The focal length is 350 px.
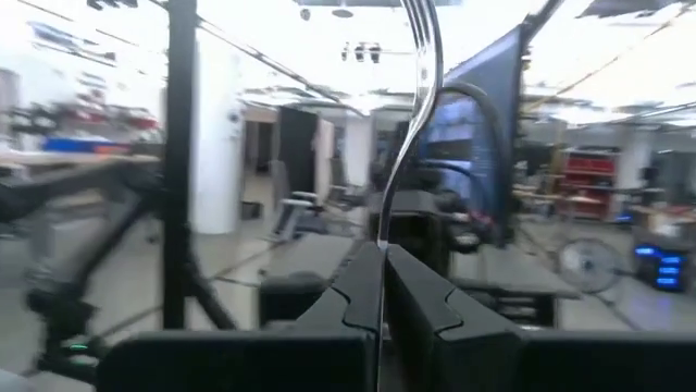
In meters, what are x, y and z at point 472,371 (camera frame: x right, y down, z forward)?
(0.017, 0.023, 0.046)

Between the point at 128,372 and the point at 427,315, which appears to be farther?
the point at 427,315

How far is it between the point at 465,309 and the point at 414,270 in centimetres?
2.0

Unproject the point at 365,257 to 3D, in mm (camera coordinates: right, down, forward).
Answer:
(5, 16, 92)

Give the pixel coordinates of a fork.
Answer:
[419, 103]

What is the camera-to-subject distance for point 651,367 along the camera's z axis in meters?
0.035

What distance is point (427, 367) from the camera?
0.209ft

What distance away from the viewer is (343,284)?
0.247ft

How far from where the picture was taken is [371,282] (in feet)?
0.251

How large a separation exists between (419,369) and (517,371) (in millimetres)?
36

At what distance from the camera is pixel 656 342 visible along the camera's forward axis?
0.114 feet

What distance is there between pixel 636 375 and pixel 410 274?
0.157 feet

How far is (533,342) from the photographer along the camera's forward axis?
3.5 cm

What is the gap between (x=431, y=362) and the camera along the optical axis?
6.2 centimetres

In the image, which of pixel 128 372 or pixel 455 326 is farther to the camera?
pixel 455 326

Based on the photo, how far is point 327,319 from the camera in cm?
6.2

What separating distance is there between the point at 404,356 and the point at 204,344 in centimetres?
5.6
